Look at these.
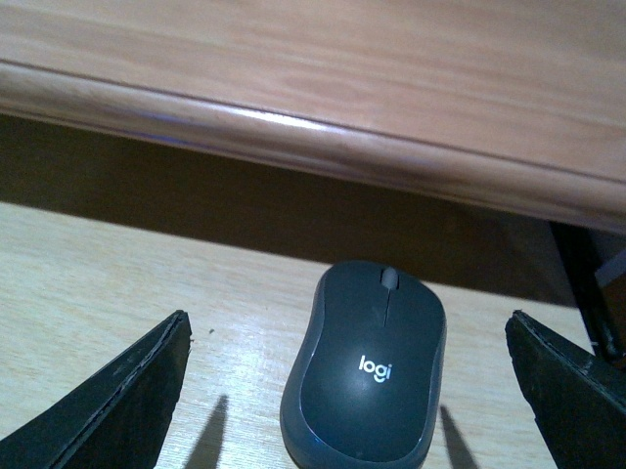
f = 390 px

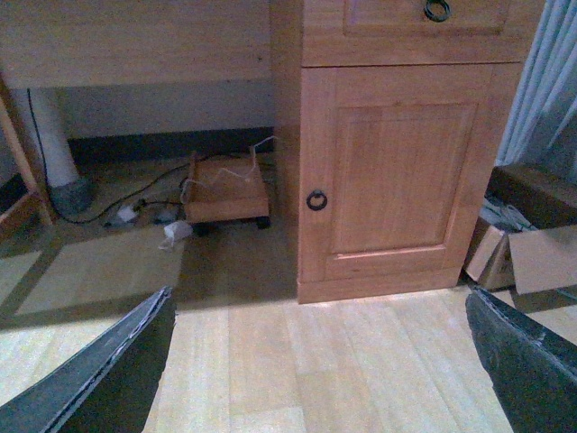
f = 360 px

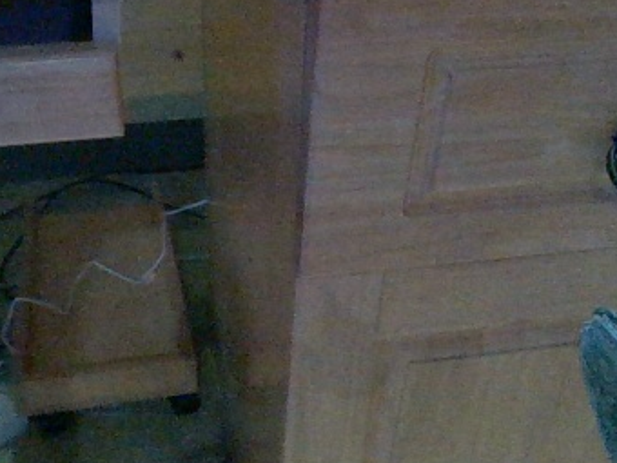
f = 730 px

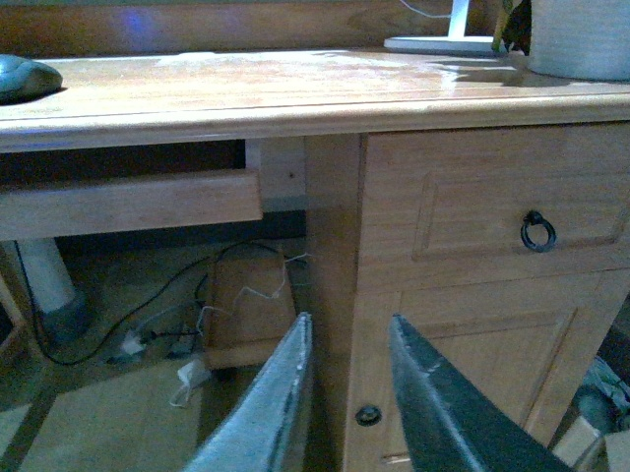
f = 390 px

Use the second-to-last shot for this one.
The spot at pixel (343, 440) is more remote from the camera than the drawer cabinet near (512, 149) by 6 inches.
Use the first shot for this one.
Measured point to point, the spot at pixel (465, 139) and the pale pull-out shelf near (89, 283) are 7 inches apart.
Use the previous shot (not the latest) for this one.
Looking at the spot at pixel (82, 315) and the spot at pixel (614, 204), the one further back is the spot at pixel (82, 315).
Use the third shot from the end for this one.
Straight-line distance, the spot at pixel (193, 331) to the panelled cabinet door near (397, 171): 22 inches.
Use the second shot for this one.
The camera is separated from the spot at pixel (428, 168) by 28 inches.
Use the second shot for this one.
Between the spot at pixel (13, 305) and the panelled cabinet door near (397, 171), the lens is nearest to the panelled cabinet door near (397, 171).
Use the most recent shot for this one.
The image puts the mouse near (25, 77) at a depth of 14 inches.
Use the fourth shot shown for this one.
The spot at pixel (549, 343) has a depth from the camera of 22 inches.
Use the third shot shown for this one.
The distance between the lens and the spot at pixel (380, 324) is 20 inches.
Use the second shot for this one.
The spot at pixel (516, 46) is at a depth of 24 inches.
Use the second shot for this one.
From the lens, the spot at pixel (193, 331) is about 32 inches away.
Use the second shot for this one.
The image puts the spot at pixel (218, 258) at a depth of 41 inches.
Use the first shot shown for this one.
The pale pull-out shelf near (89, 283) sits 7 inches from the camera.
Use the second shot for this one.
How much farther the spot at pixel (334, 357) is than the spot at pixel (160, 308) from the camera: 26 inches.
